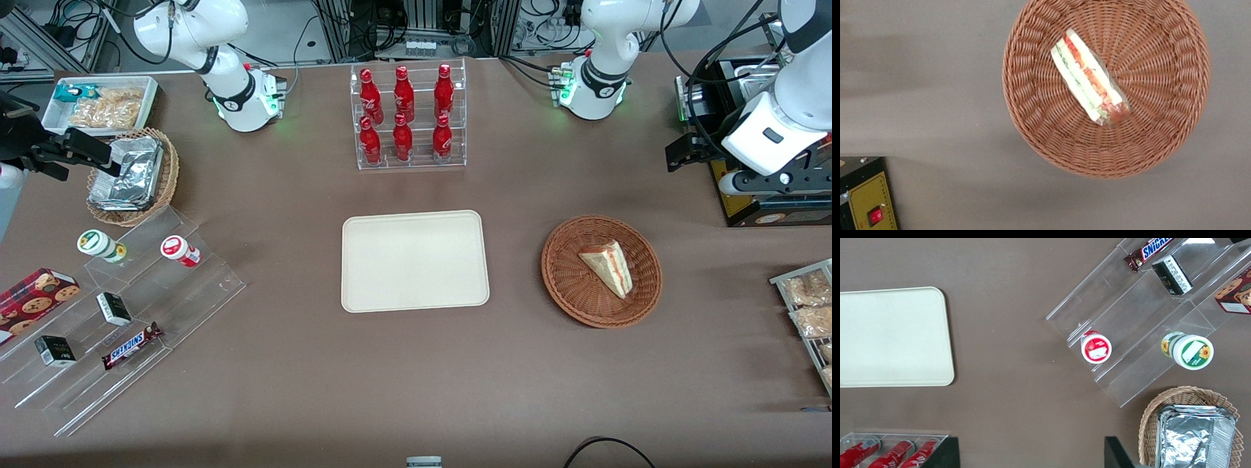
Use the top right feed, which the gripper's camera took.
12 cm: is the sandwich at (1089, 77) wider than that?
No
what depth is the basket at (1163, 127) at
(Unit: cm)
Close to 55.4 cm.
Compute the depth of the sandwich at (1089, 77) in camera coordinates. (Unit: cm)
Depth: 46.2 cm.
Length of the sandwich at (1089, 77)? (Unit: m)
0.142 m or so.
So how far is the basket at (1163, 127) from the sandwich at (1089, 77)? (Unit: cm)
About 15.5 cm apart.
